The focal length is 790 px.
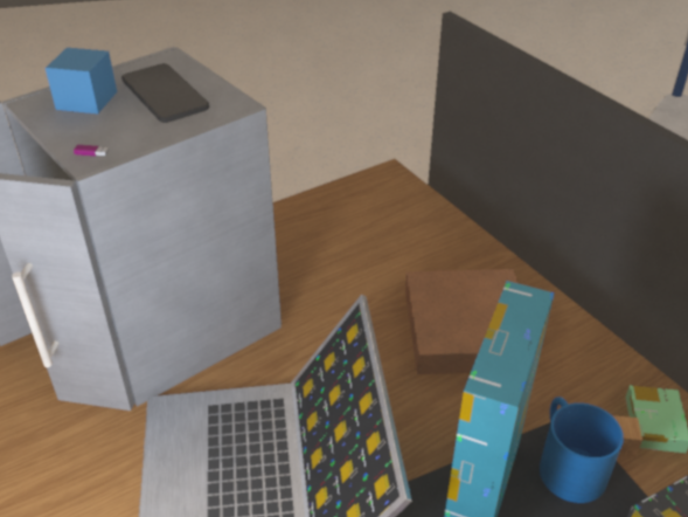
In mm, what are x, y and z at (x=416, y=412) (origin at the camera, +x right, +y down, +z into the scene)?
(106, 225, 1153)

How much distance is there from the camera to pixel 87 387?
1.132 meters

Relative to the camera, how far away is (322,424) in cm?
105.0

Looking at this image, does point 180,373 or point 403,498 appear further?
point 180,373

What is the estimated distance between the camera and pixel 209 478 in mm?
1049

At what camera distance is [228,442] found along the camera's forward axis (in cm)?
109.4

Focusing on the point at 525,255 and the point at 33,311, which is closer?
the point at 33,311

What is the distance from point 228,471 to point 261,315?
26.8cm

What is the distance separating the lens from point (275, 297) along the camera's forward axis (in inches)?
48.65

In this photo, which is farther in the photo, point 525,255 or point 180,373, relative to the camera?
point 525,255

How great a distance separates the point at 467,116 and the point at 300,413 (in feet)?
2.462

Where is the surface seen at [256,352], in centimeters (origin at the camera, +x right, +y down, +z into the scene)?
(-13.9, 14.9, 124.3)

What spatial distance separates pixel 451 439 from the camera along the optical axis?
1117 millimetres

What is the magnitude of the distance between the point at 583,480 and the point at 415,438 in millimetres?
233

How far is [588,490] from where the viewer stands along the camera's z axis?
1.023m

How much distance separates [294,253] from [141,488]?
53.3cm

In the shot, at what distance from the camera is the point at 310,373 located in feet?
3.722
